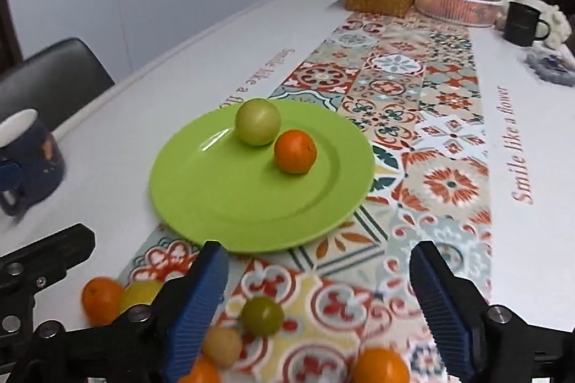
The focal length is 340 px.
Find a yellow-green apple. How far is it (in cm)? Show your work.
Pixel: (258, 122)
Edges: (258, 98), (258, 147)
Size in the image = 147 - 98 = 49 px
Physical size: about 5.1 cm
Distance from the camera = focal length * physical size / size in the image = 340 * 5.1 / 49 = 35.4 cm
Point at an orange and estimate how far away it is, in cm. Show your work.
Pixel: (295, 150)
Edges: (295, 129), (295, 175)
Size in the image = 175 - 129 = 46 px
Physical size: about 4.3 cm
Distance from the camera = focal length * physical size / size in the image = 340 * 4.3 / 46 = 31.8 cm
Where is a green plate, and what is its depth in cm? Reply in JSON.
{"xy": [226, 211], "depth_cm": 29.4}
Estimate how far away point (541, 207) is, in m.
0.30
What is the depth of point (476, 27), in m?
0.78
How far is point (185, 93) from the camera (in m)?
0.48
